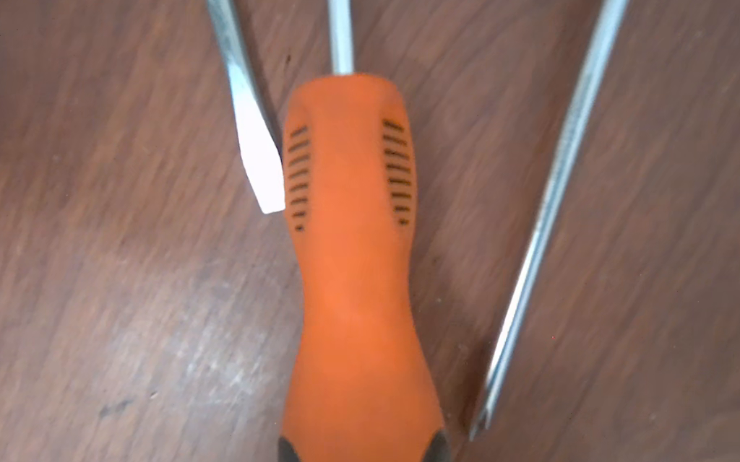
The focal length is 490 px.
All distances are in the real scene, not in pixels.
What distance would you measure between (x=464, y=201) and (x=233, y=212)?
4.5 cm

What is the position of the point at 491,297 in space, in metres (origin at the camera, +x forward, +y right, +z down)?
(0.096, 0.024, 0.013)

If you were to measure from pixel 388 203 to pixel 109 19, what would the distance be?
0.063m

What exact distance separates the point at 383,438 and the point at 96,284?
6.6cm

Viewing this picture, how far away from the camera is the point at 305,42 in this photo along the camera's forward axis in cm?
9.3

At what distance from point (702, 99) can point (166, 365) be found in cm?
11.5

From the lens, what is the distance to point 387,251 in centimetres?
7.5

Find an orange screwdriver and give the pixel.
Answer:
[356,292]

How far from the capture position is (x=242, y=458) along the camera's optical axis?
0.099 metres

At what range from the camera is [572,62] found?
0.305 ft

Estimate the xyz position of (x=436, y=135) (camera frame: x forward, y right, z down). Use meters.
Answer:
(0.094, 0.013, -0.017)

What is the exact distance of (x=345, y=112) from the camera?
77mm

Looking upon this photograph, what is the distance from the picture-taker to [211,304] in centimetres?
9.7

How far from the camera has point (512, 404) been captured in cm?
9.8

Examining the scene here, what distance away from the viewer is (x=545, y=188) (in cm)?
9.4
